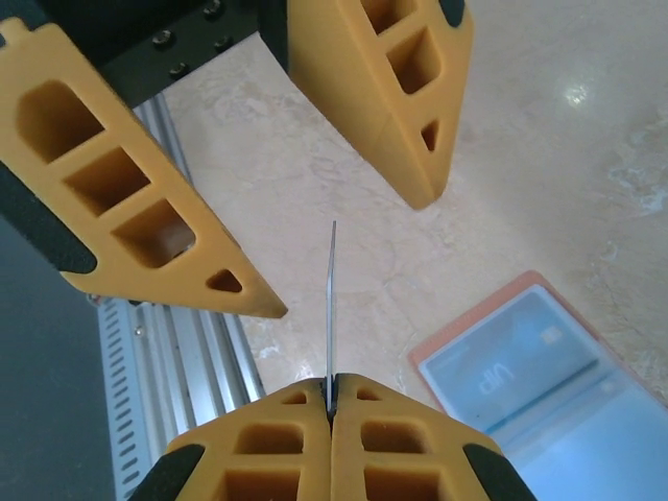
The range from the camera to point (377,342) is 304 millimetres.
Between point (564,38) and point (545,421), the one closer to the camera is point (545,421).
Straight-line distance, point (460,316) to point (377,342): 63 millimetres.
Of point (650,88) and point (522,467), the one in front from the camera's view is point (522,467).
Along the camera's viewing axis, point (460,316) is 286 millimetres out.
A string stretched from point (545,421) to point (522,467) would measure 29 millimetres.
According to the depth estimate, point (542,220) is 291 millimetres from the camera.
